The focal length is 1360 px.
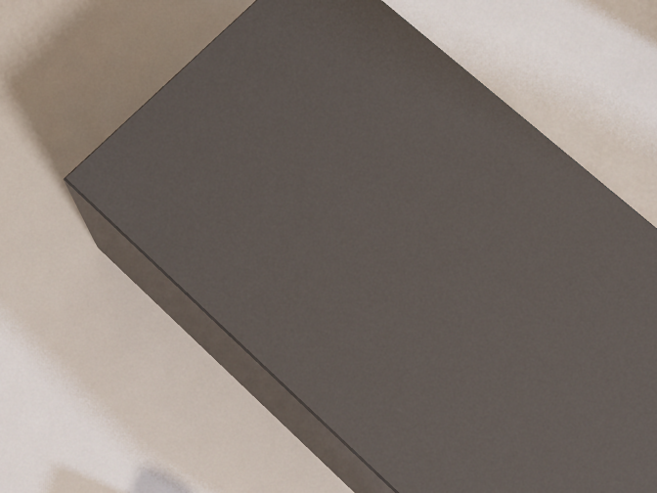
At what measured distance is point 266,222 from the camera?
44.3 centimetres

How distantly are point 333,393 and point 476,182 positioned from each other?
3.34 inches

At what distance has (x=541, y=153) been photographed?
1.478 feet

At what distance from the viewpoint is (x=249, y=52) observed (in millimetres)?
462

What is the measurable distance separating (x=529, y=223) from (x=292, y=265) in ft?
0.256

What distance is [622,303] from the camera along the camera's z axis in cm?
43.4

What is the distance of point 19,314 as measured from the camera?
50.8 cm

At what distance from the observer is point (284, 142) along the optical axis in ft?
1.482

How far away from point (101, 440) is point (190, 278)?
0.299 feet

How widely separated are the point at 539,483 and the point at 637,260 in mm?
80

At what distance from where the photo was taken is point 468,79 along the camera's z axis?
1.506ft

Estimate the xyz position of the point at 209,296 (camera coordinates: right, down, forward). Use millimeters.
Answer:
(-38, 16, 435)

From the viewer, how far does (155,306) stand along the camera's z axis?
0.509 m

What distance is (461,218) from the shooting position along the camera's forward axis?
44.3 cm

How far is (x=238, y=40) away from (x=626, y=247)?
14.7cm

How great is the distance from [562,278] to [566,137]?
0.360 ft

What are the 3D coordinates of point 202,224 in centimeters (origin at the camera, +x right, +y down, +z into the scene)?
(-4.1, -0.7, 44.2)

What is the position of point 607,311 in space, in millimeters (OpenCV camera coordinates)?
(88, 21, 433)
